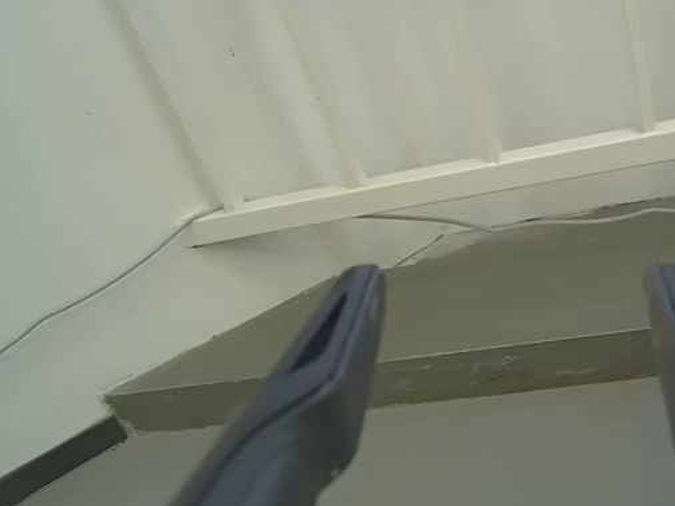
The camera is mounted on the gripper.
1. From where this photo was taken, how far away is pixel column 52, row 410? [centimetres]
99.8
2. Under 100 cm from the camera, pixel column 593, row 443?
yes
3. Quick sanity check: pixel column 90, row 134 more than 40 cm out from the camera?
yes
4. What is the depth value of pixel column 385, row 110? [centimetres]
105.9
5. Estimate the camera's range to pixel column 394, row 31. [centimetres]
99.8
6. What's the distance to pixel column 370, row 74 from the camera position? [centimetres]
103.5
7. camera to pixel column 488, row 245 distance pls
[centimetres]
99.9
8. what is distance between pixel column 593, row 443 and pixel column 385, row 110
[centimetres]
61.5
